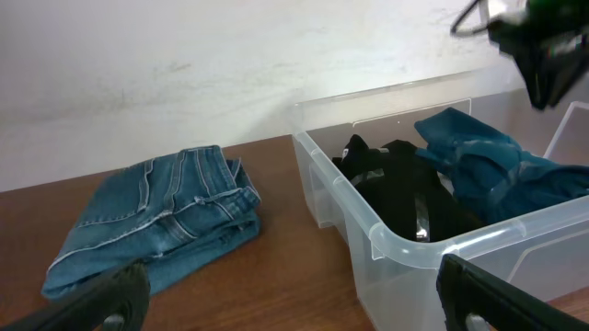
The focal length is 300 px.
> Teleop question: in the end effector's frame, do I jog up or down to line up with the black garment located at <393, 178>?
Down
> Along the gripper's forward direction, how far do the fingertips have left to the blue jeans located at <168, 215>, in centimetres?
18.6 cm
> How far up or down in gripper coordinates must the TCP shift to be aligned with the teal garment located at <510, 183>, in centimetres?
6.7 cm down
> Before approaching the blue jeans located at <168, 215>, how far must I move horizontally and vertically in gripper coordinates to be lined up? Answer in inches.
5.2 in to the left and 4.4 in down
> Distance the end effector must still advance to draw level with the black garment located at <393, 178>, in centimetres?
21.5 cm
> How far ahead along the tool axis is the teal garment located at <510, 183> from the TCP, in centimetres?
17.7 cm
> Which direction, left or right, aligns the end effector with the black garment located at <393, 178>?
Right
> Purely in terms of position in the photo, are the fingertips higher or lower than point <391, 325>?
Higher
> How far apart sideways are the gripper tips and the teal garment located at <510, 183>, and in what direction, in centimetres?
20.5 cm to the right
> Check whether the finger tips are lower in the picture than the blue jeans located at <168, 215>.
Yes
